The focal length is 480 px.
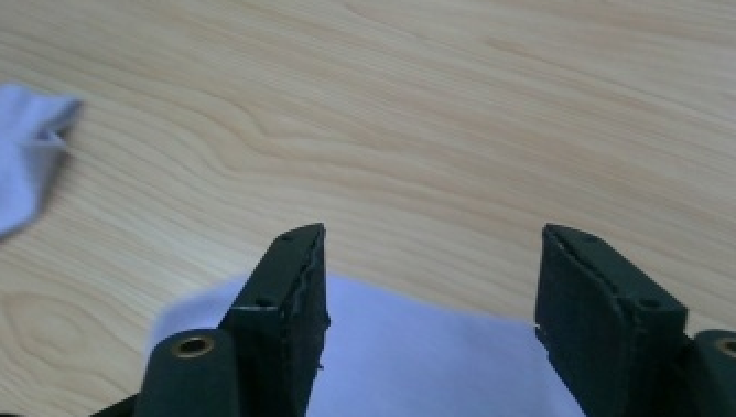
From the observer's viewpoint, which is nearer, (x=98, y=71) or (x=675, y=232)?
(x=675, y=232)

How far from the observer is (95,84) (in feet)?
0.914

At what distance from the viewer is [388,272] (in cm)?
18.2

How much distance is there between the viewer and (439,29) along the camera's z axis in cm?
26.9

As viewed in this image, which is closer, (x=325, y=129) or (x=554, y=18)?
(x=325, y=129)

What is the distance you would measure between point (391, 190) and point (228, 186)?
0.243 ft

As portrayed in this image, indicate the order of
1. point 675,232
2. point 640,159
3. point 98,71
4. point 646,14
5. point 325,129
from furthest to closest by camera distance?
1. point 98,71
2. point 646,14
3. point 325,129
4. point 640,159
5. point 675,232

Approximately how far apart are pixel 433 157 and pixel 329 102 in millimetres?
65

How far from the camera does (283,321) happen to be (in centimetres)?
7.3

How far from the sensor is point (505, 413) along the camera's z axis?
0.141 metres

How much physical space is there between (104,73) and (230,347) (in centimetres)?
27.0

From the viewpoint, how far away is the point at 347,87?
25.0 centimetres

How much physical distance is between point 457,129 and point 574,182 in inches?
2.27

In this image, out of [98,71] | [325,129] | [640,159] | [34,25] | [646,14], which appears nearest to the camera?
[640,159]

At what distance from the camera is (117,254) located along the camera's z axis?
0.204 m

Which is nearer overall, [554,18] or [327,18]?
[554,18]

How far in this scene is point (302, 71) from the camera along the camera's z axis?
262 mm

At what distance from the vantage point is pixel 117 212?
0.715 ft

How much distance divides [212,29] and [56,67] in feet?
0.308

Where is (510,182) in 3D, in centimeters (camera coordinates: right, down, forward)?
(6.0, -1.1, 19.9)

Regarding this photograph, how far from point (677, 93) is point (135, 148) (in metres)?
0.261

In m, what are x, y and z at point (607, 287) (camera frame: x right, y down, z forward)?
(0.039, 0.013, 0.075)

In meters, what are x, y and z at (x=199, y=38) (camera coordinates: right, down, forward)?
(-0.099, -0.100, 0.293)
